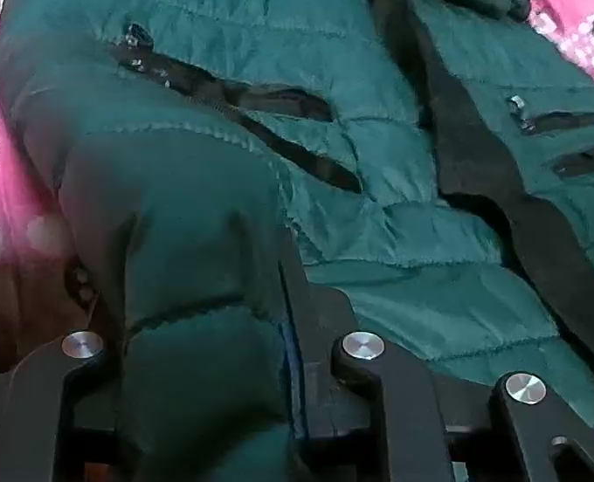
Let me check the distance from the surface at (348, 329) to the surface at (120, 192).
My estimate is 54 mm.
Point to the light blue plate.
I can't spot any light blue plate.
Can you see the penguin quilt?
no
